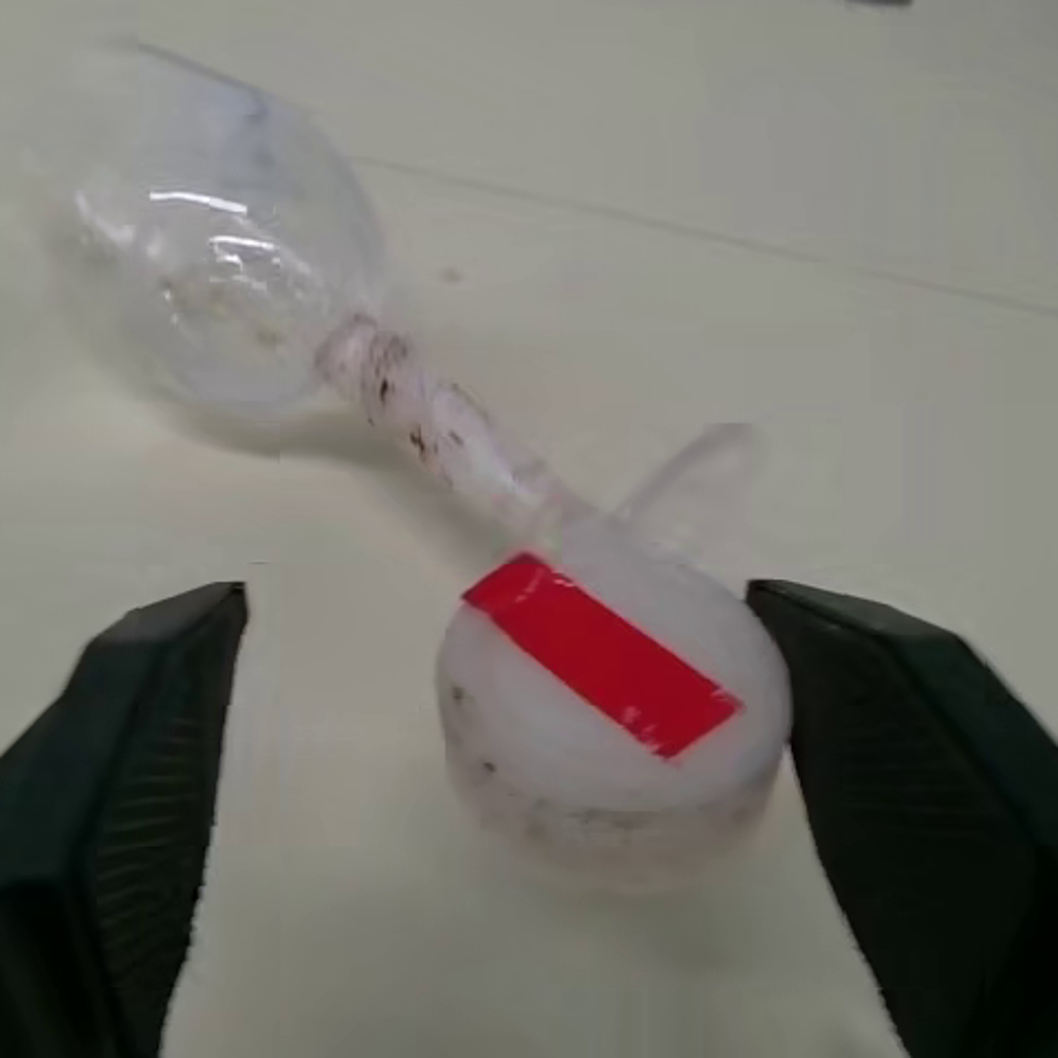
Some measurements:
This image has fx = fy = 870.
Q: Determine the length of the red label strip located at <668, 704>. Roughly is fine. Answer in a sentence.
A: The real-world length of the red label strip located at <668, 704> comes to approximately 3 centimetres.
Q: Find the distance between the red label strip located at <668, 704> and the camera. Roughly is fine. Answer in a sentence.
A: Seen from the camera, the red label strip located at <668, 704> lies at a depth of 8 centimetres.
